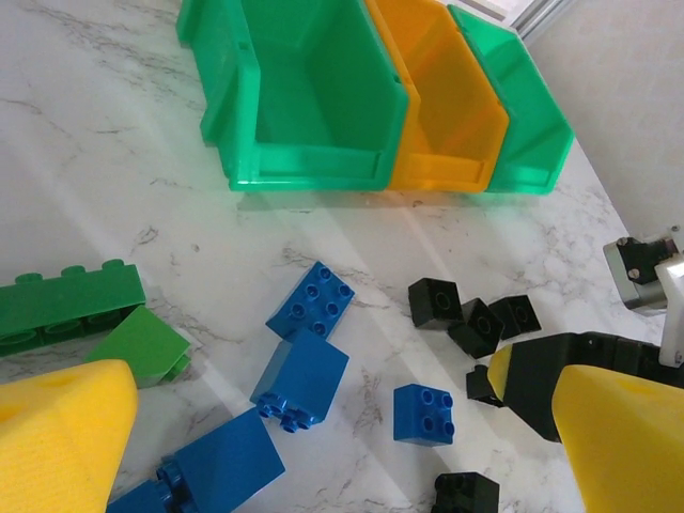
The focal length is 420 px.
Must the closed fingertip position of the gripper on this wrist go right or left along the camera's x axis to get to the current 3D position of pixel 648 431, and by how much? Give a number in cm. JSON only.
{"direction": "right", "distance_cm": 5.2}

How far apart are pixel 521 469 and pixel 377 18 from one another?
346 millimetres

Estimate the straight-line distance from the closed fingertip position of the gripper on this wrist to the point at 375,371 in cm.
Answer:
18.2

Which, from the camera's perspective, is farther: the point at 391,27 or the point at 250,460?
the point at 391,27

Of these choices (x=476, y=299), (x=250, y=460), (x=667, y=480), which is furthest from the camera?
(x=476, y=299)

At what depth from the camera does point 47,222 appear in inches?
8.15

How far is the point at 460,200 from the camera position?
1.332ft

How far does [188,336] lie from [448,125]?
0.995ft

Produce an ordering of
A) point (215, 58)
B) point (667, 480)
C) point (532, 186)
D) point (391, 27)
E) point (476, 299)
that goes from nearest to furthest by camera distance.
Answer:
1. point (667, 480)
2. point (215, 58)
3. point (476, 299)
4. point (391, 27)
5. point (532, 186)

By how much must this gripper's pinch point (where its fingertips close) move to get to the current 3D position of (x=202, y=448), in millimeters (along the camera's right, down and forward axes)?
(-58, 50, 76)

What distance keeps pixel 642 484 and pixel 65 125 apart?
11.28 inches

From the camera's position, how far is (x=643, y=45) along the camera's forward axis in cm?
62.8

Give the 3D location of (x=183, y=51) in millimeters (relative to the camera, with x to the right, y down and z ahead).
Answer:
(-115, -148, 304)

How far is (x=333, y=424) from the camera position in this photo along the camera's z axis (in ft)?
0.79

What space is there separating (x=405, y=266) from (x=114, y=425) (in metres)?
0.26

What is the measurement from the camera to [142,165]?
0.813ft

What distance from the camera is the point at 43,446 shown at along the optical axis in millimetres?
65

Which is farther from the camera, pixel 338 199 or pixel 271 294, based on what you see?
pixel 338 199

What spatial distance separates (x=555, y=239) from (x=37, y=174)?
478 millimetres

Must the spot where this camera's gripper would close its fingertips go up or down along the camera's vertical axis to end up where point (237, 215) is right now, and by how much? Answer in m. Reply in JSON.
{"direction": "up", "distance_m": 0.055}

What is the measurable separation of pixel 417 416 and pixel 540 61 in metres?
0.76

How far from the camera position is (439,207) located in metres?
0.38

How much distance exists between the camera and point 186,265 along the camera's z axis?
0.772ft

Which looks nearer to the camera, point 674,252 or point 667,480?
point 667,480

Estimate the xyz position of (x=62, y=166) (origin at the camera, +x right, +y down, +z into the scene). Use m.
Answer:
(-0.150, -0.048, 0.223)

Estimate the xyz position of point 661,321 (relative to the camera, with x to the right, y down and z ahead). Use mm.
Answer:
(409, 85, 528)

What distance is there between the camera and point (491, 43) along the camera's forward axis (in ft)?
1.49
